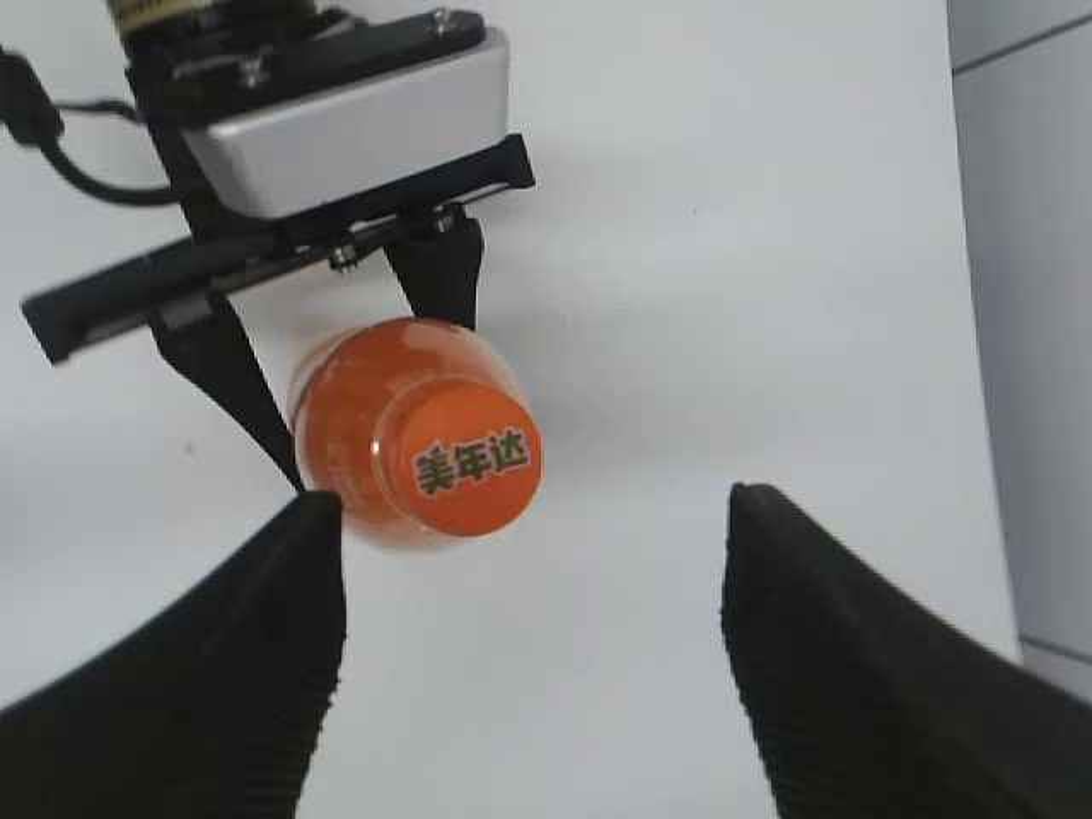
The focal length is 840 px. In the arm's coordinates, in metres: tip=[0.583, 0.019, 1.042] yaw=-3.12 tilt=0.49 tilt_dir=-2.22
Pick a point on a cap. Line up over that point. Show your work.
Cap: pixel (473, 459)
Spot straight below the gripper: (470, 500)
Gap right in the image ≈ 0.000 m
Gap up in the image ≈ 0.008 m
Image right, in the arm's axes = (cos(yaw), sin(yaw)) = (cos(-3.12), sin(-3.12)) = (-1.000, -0.022)
Image up, in the arm's axes = (-sin(yaw), cos(yaw)) = (0.022, -1.000)
Move = gap right × image right + gap up × image up = 0.000 × (-1.000, -0.022) + 0.008 × (0.022, -1.000) = (0.000, -0.008) m
Goal = tip + move = (0.583, 0.019) + (0.000, -0.008) = (0.583, 0.011) m
Distance to move = √(0.000² + (-0.008)²) = 0.008 m
Lined up already (within 0.02 m)? 0.008 < 0.02, so yes
